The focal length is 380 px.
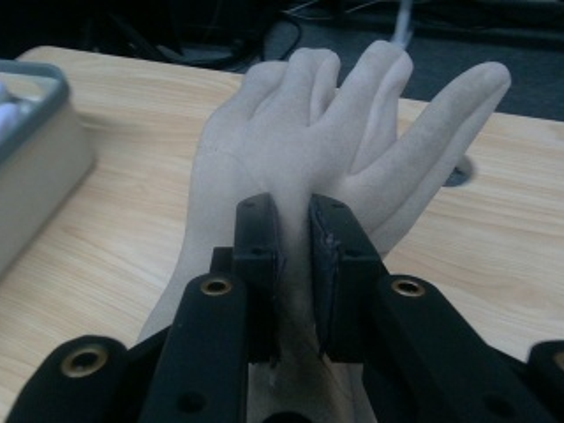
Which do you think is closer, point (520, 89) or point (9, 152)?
point (9, 152)

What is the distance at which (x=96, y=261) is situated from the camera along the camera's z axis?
0.285 meters

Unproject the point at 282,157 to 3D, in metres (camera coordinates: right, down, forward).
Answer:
(0.000, -0.015, 0.104)

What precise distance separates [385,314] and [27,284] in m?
0.296

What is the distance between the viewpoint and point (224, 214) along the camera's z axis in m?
0.111

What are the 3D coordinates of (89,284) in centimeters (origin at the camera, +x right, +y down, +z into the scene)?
(-14.4, 5.4, 27.3)

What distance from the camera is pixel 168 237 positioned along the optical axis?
29.7 cm

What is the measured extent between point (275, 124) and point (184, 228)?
0.689 feet

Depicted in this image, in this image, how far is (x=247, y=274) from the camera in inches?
2.96

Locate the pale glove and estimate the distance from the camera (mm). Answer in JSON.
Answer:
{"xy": [319, 140], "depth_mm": 106}

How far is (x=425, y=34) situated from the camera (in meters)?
1.584

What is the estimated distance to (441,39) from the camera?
61.20 inches

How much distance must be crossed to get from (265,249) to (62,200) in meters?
0.304

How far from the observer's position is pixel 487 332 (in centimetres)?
24.4

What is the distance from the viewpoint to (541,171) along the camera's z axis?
32.4 cm

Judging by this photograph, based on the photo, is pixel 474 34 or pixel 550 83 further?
pixel 474 34

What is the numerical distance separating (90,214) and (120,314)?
0.103 metres

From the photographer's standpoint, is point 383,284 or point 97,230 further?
point 97,230
